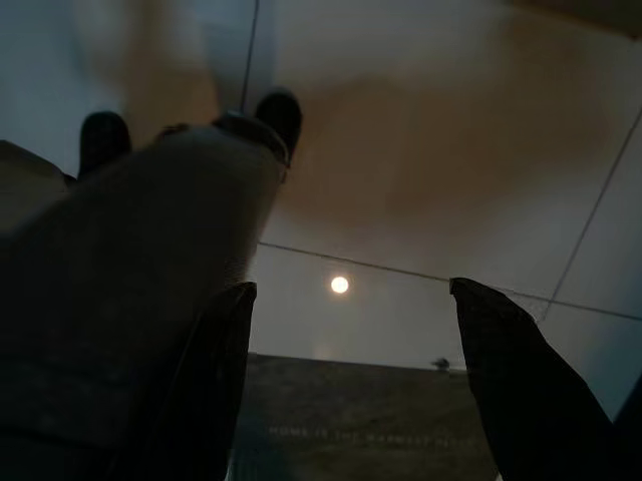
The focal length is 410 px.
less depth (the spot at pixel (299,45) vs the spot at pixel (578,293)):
the spot at pixel (299,45)
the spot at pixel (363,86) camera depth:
21.7 inches
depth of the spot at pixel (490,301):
3.6 inches
